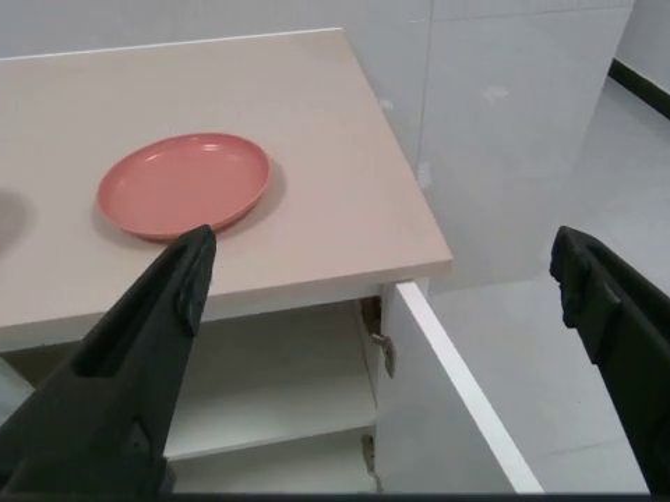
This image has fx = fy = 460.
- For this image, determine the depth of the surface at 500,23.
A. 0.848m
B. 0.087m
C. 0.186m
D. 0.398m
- A. 0.848m
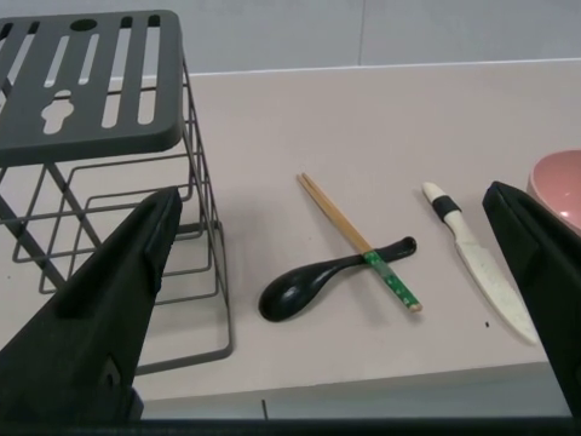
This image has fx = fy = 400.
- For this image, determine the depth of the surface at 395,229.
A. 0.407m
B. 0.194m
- A. 0.407m
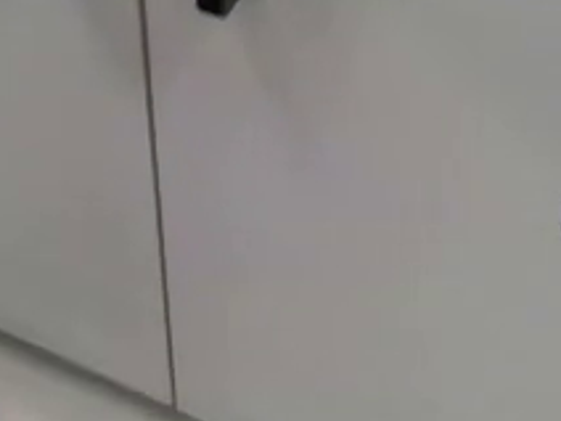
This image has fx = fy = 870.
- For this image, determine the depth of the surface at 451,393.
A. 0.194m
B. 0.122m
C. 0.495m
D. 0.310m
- C. 0.495m
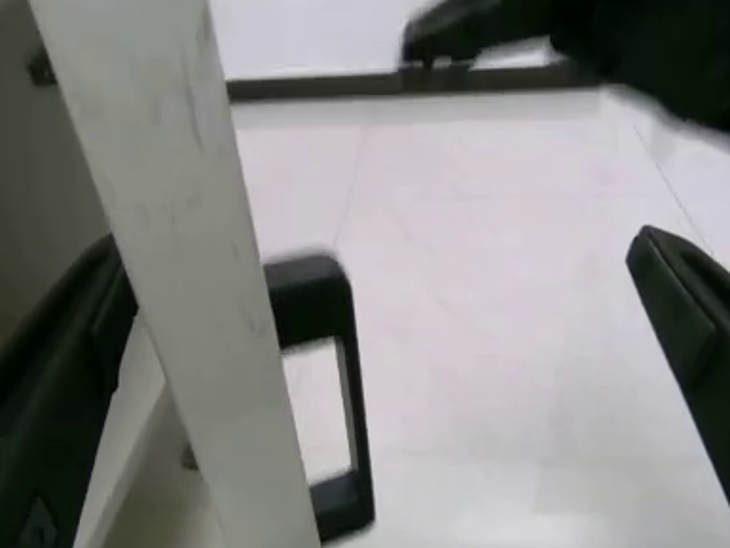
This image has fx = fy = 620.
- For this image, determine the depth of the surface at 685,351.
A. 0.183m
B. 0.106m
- B. 0.106m
